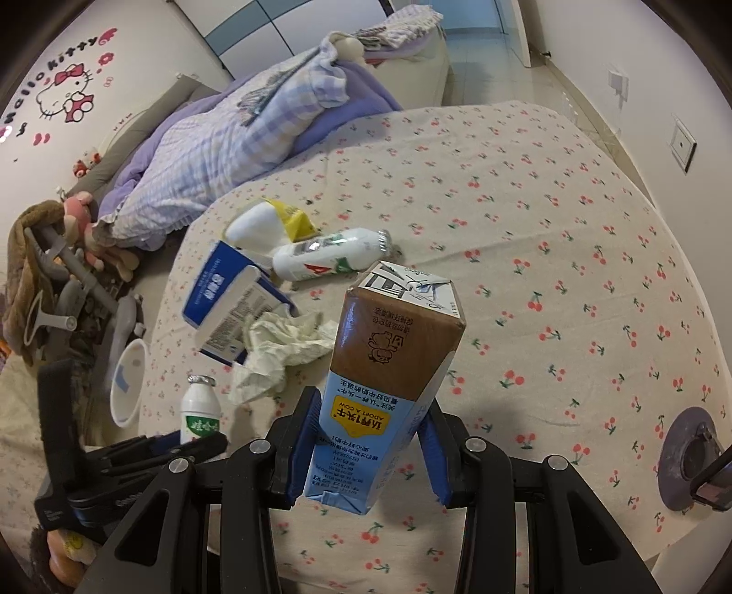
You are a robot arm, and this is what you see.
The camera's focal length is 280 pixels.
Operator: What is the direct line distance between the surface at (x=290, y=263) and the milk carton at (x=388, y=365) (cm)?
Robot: roughly 21.1 centimeters
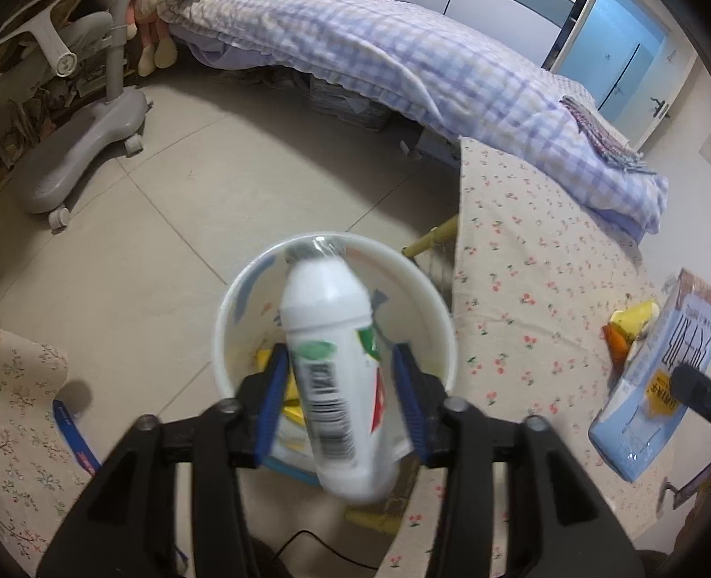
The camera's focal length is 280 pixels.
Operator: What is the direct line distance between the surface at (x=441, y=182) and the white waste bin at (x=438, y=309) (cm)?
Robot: roughly 70.0 centimeters
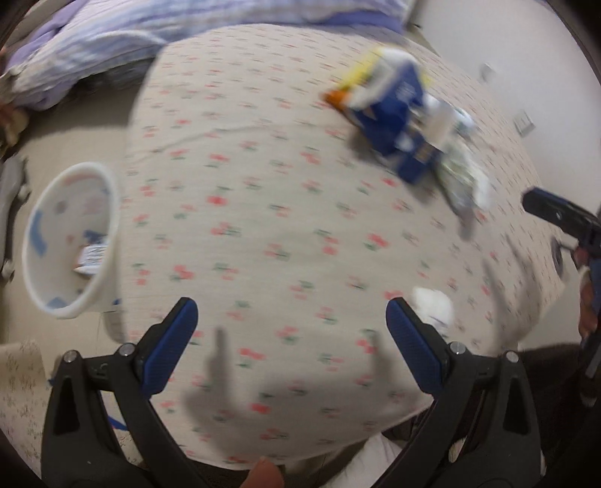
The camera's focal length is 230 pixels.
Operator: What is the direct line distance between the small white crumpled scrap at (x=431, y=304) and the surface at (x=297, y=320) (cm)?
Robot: roughly 11.4 centimeters
